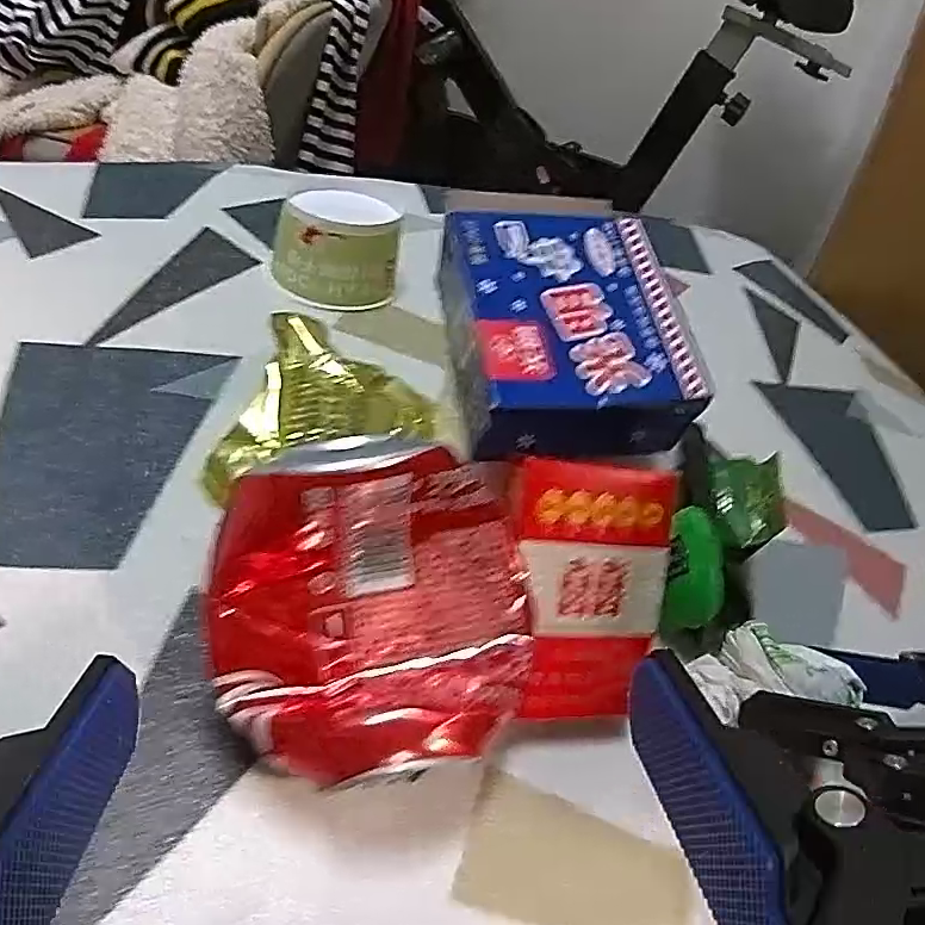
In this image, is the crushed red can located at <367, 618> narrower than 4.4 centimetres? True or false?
False
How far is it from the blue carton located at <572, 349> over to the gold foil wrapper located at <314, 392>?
Approximately 10.7 centimetres
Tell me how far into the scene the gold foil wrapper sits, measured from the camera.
Approximately 29.2 centimetres
